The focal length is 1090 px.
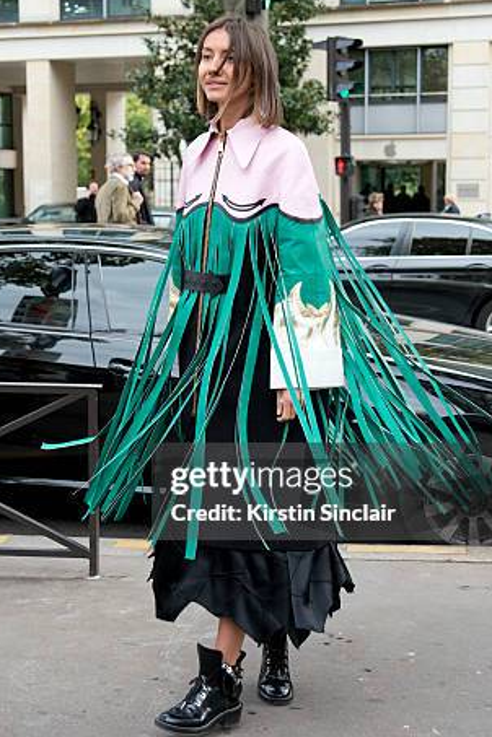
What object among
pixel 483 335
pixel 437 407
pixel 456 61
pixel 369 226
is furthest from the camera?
pixel 456 61

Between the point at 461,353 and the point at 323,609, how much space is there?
2.33m

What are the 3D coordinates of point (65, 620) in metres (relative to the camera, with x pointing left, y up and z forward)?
(0.65, -0.91, 3.97)

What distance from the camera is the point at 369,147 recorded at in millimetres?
28692

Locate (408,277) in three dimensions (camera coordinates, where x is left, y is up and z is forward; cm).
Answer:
(-169, 95, 1138)

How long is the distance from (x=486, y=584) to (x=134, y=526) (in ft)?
6.48

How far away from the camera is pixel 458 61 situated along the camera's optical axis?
90.2 ft

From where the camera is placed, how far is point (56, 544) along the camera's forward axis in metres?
4.85

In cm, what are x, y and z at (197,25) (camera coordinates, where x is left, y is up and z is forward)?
(102, 734, 2304)

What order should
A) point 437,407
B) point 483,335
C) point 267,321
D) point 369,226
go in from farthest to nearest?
1. point 369,226
2. point 483,335
3. point 437,407
4. point 267,321

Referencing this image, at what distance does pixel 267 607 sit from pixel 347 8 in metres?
26.7

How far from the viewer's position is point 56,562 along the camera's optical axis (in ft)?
15.3

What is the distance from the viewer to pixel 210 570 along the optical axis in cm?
310

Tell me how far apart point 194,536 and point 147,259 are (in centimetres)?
270

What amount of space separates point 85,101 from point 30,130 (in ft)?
84.6

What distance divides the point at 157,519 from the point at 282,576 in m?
0.41

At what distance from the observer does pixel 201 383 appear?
3067mm

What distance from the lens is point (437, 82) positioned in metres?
28.1

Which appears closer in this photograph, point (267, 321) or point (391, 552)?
point (267, 321)

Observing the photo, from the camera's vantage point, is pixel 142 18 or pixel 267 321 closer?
pixel 267 321

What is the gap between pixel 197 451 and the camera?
10.1 ft

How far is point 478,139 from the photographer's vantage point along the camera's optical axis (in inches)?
1093

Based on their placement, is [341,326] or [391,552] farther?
[391,552]
